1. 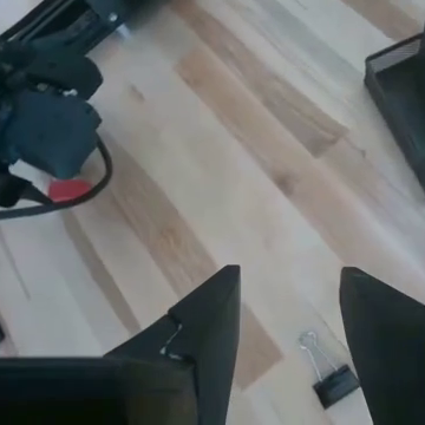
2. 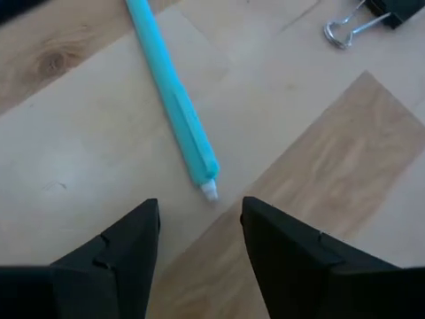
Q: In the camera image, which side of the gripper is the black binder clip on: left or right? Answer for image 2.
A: right
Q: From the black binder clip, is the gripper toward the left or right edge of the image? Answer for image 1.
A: left
